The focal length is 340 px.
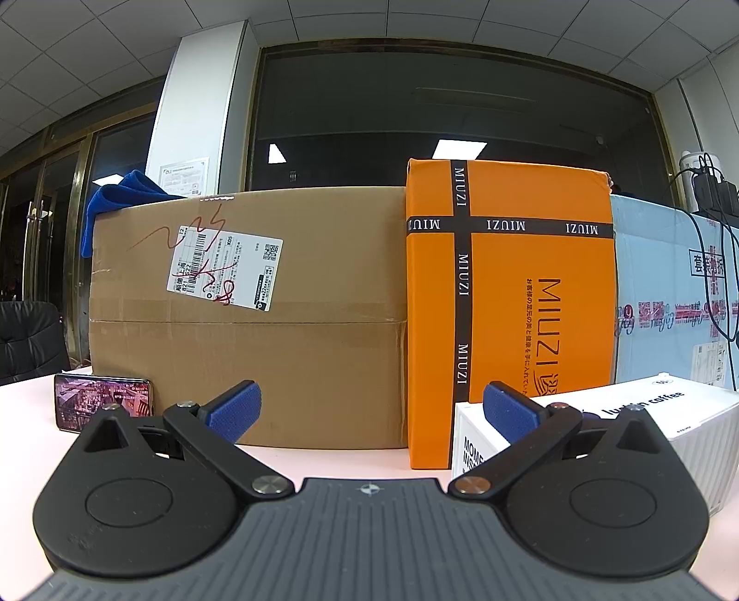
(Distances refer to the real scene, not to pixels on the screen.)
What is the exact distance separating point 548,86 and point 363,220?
9.593 feet

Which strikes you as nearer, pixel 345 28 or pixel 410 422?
pixel 410 422

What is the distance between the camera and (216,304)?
1.130ft

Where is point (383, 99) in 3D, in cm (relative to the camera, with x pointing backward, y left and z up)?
(-267.2, -11.3, 177.2)

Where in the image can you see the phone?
(104, 400)

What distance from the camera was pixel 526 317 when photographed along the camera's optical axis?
284 millimetres

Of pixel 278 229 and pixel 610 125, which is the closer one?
pixel 278 229

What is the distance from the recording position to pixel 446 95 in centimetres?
256.3

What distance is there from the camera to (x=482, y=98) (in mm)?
2553

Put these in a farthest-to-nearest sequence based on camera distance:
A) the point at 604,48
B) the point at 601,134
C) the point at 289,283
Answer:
the point at 601,134 → the point at 604,48 → the point at 289,283

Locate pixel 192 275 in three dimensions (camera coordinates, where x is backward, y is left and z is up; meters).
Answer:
(-0.345, 0.196, 0.028)

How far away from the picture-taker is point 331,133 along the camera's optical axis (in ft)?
10.382

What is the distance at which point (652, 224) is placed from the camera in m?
0.311

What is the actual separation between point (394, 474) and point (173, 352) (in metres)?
0.273

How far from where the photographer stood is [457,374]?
11.59 inches

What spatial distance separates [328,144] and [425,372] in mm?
3420

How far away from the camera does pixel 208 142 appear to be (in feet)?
5.146

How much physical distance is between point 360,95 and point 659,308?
9.612ft
